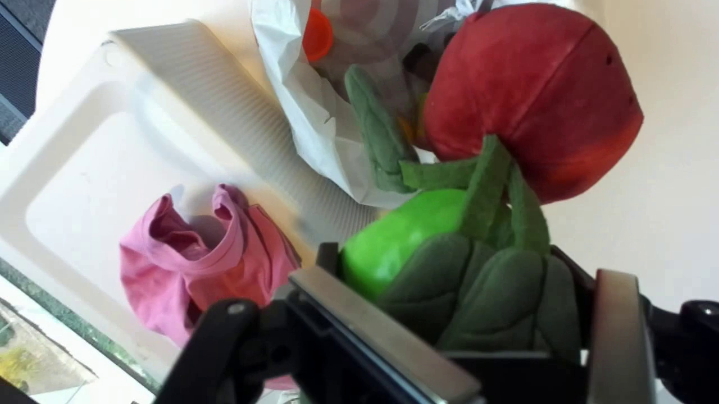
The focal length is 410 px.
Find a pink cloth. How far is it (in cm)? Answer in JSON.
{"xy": [236, 274], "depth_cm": 36.5}
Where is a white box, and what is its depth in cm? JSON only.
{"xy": [101, 168], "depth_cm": 37.9}
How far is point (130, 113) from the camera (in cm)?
35.6
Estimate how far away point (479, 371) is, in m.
0.089
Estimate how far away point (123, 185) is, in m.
0.384
